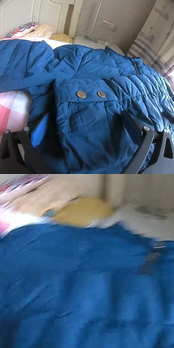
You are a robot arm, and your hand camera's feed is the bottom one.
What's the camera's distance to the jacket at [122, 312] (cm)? 16.8
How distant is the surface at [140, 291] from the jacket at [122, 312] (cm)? 3.3
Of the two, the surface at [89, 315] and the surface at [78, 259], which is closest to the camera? surface at [89, 315]
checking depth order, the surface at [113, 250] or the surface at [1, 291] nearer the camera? surface at [1, 291]
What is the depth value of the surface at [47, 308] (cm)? 18.2
